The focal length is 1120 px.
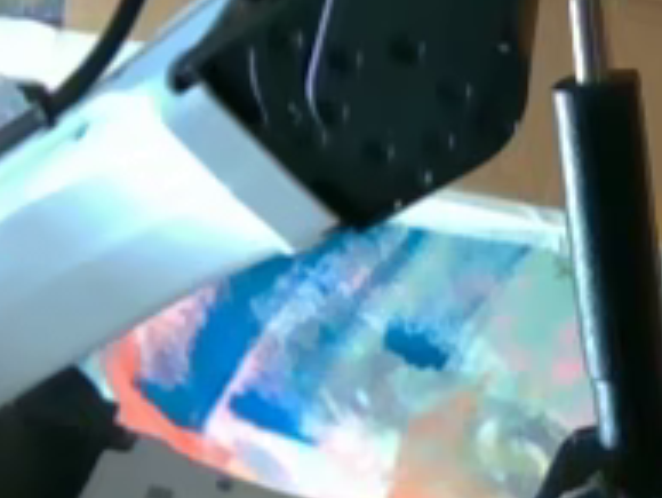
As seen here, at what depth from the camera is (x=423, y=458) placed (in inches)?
43.03

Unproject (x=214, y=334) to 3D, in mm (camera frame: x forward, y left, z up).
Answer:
(1070, 96, -73)

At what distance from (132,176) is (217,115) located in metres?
0.03

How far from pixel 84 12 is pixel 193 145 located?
671 millimetres

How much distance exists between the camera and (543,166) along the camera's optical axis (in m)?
0.93

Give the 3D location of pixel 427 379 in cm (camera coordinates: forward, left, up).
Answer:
(105.6, -9.2, -11.9)

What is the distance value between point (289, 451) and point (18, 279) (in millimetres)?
792

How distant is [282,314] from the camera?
104.9 cm

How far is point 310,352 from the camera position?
3.485 feet

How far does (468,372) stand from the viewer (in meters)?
1.05

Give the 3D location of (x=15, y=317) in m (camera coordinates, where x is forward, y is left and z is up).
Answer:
(0.350, 0.085, -0.018)

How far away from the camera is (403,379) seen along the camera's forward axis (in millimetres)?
1060

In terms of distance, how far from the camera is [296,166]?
0.29m

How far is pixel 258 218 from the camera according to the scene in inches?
11.80

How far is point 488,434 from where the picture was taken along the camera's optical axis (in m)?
1.07

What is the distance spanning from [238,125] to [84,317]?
9.0cm
